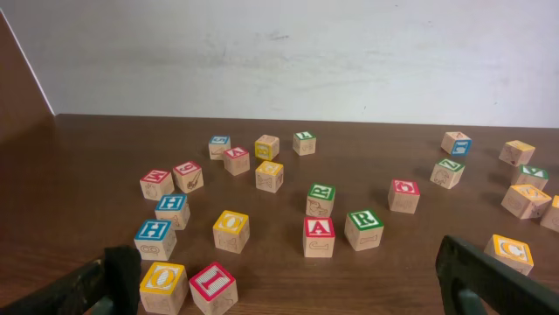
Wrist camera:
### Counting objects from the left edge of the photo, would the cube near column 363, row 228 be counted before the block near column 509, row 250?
yes

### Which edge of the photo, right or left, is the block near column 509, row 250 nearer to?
right

